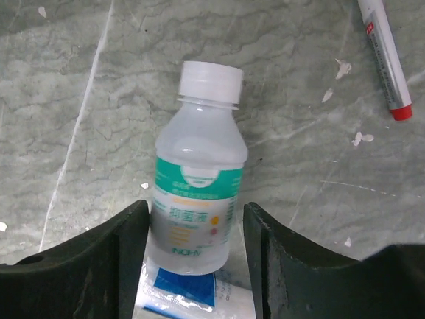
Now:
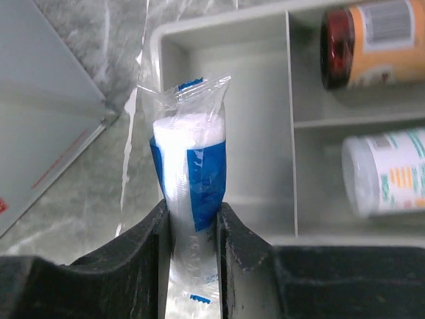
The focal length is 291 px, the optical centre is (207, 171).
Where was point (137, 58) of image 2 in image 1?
out of view
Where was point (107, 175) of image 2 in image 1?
out of view
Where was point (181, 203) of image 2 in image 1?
moved
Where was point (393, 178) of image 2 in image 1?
out of view
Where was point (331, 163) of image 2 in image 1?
out of view
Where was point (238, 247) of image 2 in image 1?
on the gripper
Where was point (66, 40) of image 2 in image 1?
out of view
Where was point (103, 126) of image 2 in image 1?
out of view
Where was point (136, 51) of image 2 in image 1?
out of view
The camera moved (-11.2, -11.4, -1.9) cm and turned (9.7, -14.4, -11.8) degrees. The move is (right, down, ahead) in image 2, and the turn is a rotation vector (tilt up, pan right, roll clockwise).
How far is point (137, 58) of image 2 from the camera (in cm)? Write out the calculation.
In image 1: out of view, so can't triangulate
Depth by eye ≈ 23.1 cm
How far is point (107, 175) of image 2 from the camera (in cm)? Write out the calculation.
In image 1: out of view, so can't triangulate
Depth by eye ≈ 24.5 cm
